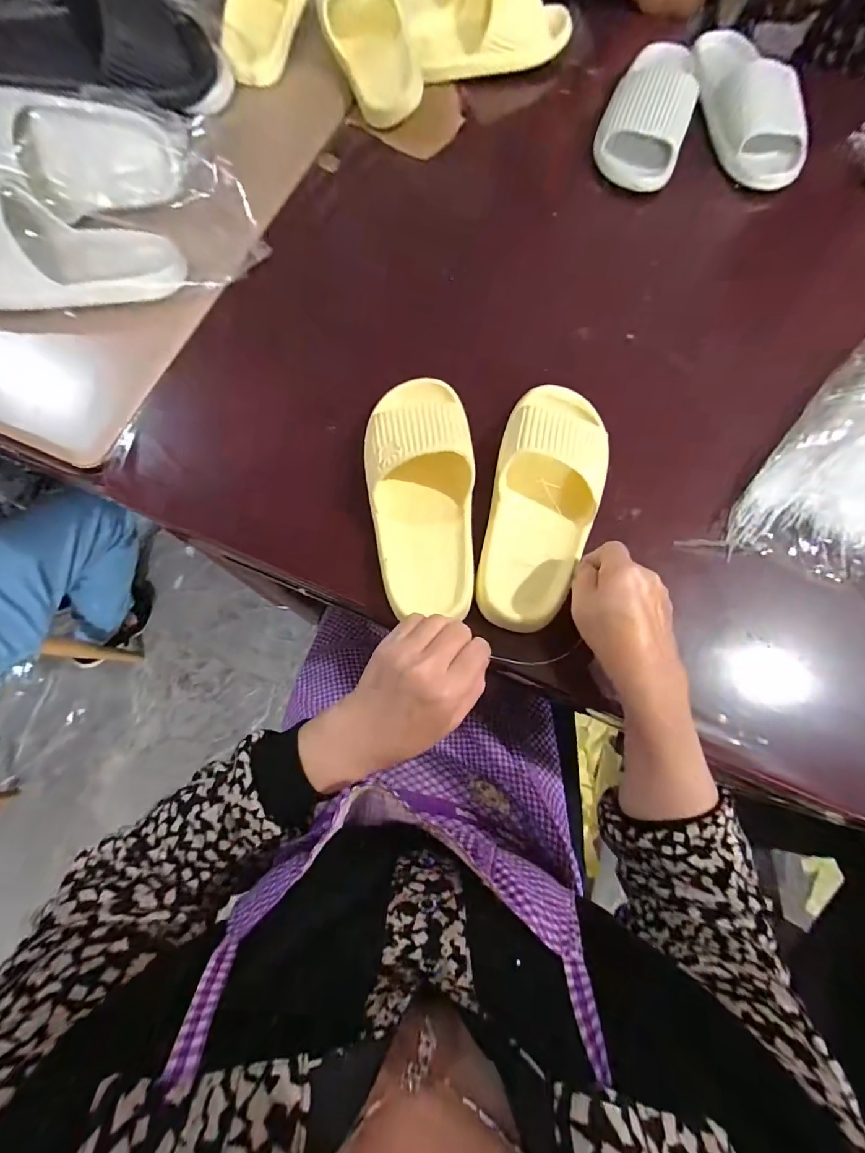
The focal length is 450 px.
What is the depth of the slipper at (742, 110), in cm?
59.2
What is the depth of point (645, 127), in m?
0.57
